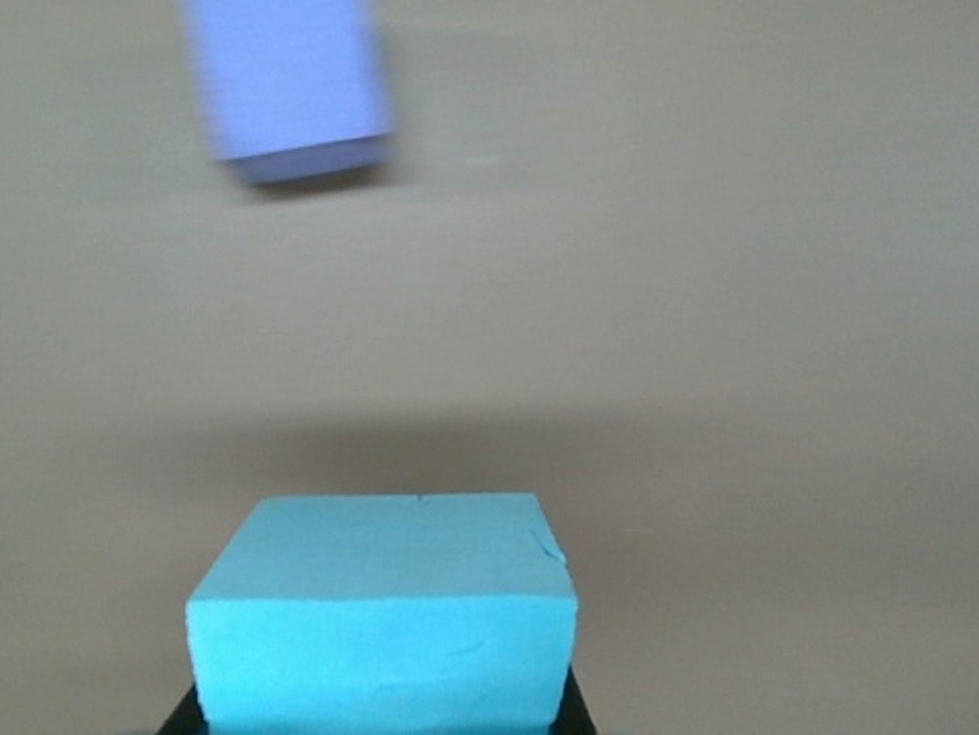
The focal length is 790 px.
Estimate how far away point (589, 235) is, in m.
0.341
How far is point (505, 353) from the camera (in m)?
0.345
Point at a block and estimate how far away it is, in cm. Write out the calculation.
Location: (381, 640)
Opposite edges: (196, 684), (562, 684)
Size in the image = 562 − 196 = 366 px
True size ≈ 5.9 cm
Depth = focal length × true size ÷ size in the image = 790 × 5.9 ÷ 366 = 12.7 cm
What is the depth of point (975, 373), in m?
0.363
